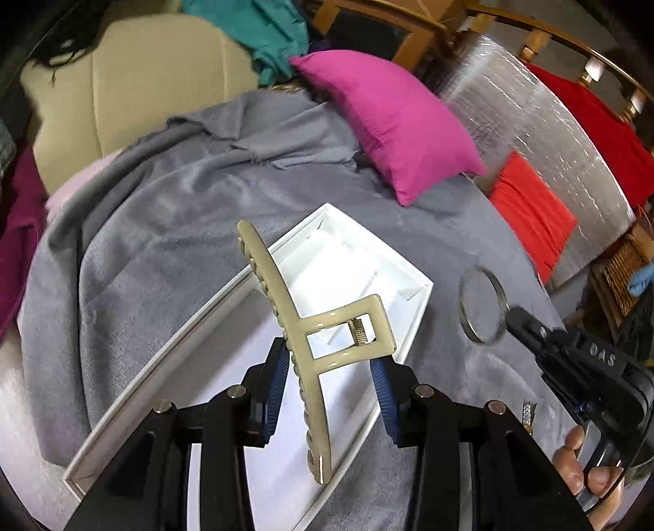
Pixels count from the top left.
The 3D distance between the white organizer tray near (213, 311) and pixel (159, 429) comes to 109 millimetres.
The 3D distance between pixel (408, 114) and the grey blanket near (143, 245) comes to 412 millimetres.
The 3D distance between pixel (220, 118) and pixel (347, 208) comes to 272 millimetres.
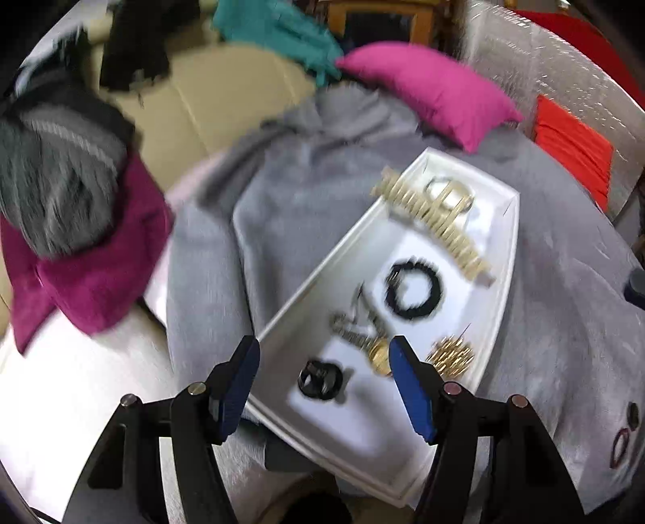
The 3D distance between the pink cushion near (431, 89) and the white tray near (506, 282) comes to 420 millimetres.
The 3D distance between the gold watch near (373, 351) and the gold brooch near (452, 357) comes to 60 millimetres.
The 3D distance between pixel (473, 114) and the cream sofa near (210, 117) comes to 477 millimetres.
